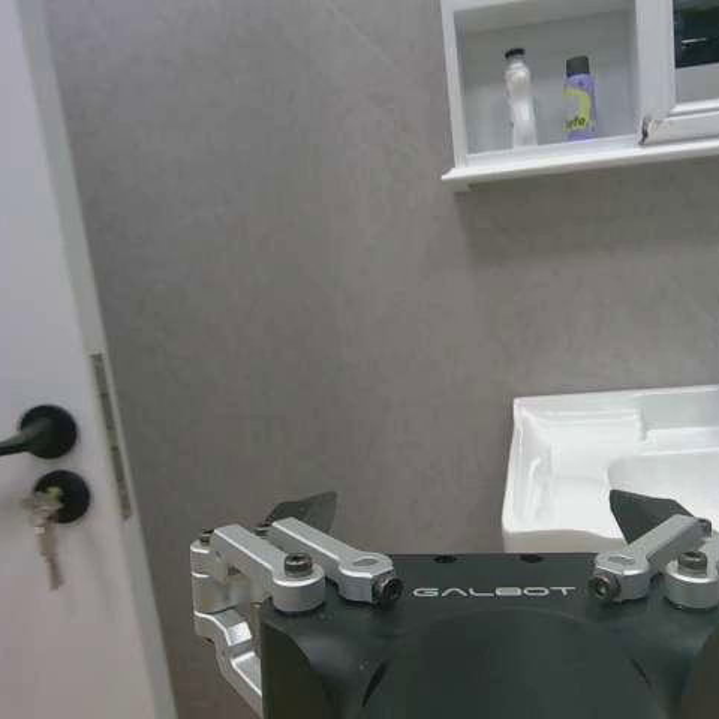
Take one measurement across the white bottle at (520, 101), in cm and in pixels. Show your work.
Physical size ≈ 14.0 cm
Edge pixels: (513, 48), (526, 145)
Apparent size = √((526 - 513)² + (145 - 48)²) = 98 px
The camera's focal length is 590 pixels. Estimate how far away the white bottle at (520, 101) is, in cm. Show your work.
Distance = focal length · physical size / apparent size = 590 · 14.0 / 98 = 84.3 cm
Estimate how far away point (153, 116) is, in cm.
98.0
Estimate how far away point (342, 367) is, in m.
1.020
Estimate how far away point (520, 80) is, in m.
0.826
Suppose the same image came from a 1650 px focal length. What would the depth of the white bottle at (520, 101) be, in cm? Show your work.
Distance = focal length · physical size / apparent size = 1650 · 14.0 / 98 = 235.7 cm
